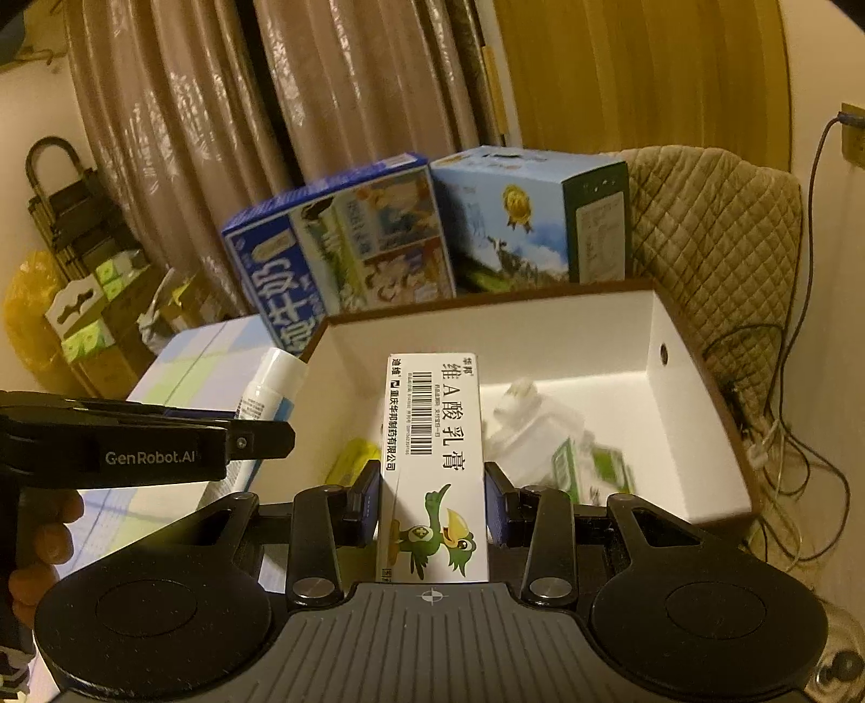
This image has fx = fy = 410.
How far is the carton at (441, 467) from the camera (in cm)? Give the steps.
Actual size ≈ 3.4 cm
Edges: (381, 469), (483, 467)
Apparent size = √((483 − 381)² + (469 − 467)²) = 102 px
Distance from the camera = focal length × actual size / apparent size = 410 × 3.4 / 102 = 13.7 cm
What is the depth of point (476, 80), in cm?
107.8
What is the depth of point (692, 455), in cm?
27.4
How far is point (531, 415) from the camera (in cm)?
41.1
